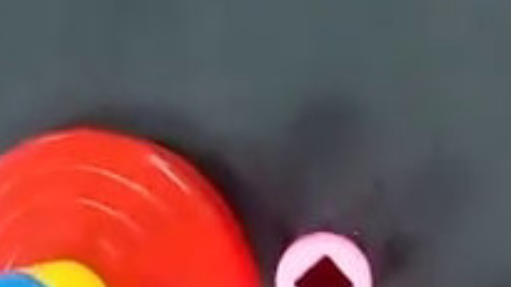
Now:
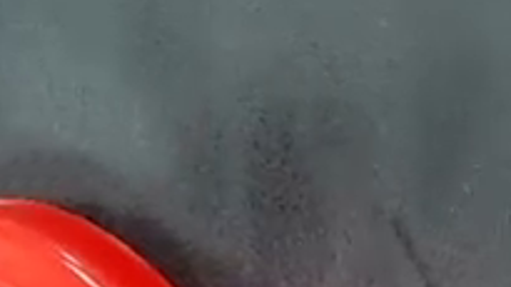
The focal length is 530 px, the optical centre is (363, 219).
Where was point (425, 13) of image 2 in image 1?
[409, 67]
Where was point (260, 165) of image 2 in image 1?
[300, 139]
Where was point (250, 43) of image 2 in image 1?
[305, 67]
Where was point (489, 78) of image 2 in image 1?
[441, 110]
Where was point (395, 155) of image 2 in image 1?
[380, 145]
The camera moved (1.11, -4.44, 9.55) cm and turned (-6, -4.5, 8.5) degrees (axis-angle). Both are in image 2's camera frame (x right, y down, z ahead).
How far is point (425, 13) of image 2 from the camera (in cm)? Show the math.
Same point in image 1: (409, 67)
Lens distortion: too large to triangulate
Estimated depth ~ 14.2 cm
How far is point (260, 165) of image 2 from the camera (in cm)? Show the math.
Same point in image 1: (300, 139)
Lens distortion: small
With the camera's turn undone = (300, 139) rotated by (6, 4.5, -8.5) degrees = (326, 89)
Parallax in y = 89 - 165 = -76 px
Pixels from centre = 89 - 219 = -130 px
Depth = (focal length * move down - pixels from centre * move ahead) / parallax = (530 * (-4.44) - (-130) * 9.55) / (-76) = (-2353.2 - (-1241.5)) / (-76) = -1111.7 / (-76) = 14.6 cm
